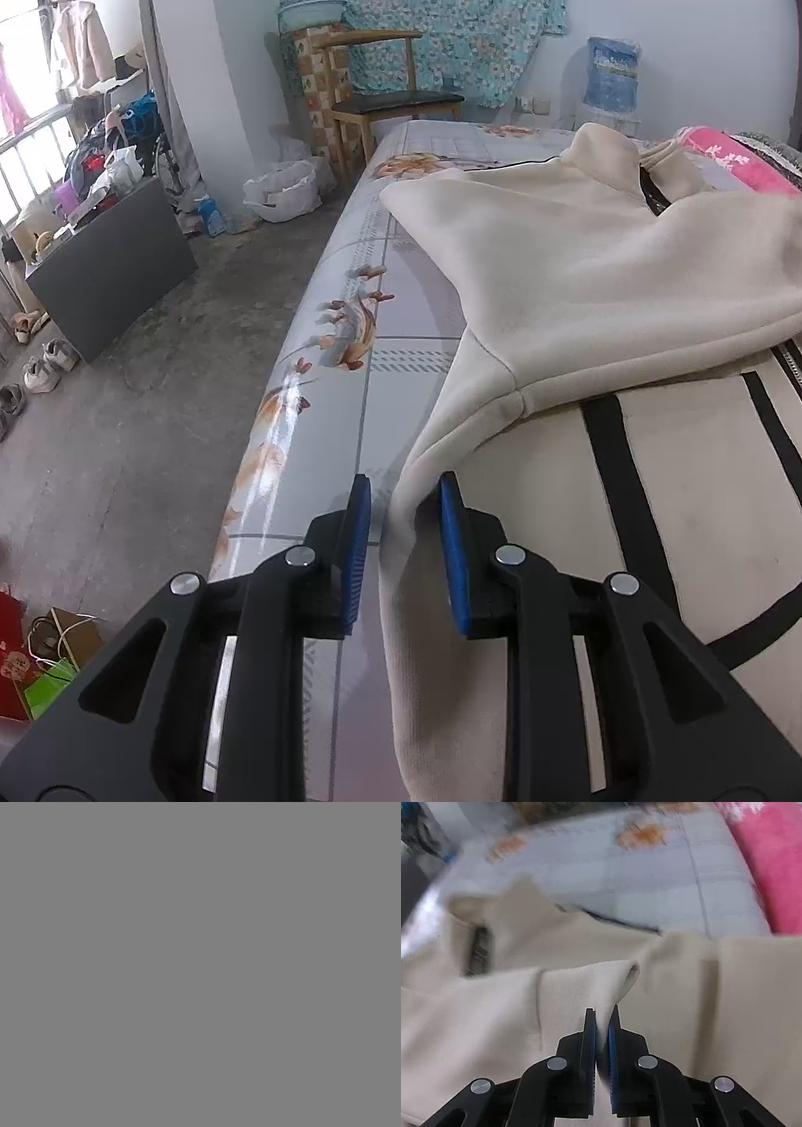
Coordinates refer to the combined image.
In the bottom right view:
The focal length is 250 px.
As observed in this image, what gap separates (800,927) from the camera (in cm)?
19.3

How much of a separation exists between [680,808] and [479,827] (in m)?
1.550

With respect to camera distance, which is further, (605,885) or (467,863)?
(467,863)

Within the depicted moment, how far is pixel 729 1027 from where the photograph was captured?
0.150 meters

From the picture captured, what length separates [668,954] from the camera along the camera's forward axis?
0.702 ft

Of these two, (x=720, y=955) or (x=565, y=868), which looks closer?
(x=720, y=955)

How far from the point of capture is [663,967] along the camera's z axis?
21.1 cm

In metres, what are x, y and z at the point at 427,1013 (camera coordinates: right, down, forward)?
(-0.205, 0.060, 0.236)

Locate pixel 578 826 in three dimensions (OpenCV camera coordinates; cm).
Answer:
(-4.4, -27.0, 42.6)

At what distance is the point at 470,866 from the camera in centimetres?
44.2

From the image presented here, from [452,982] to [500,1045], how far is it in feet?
0.461

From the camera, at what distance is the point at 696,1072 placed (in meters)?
0.158

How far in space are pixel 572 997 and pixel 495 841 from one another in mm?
499

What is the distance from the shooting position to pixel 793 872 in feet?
0.706

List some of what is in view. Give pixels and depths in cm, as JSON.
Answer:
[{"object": "cream sleeve", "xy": [762, 1003], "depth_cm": 14.4}]

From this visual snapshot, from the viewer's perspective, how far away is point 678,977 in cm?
20.1

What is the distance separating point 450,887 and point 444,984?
261 mm

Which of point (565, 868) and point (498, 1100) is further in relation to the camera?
point (565, 868)
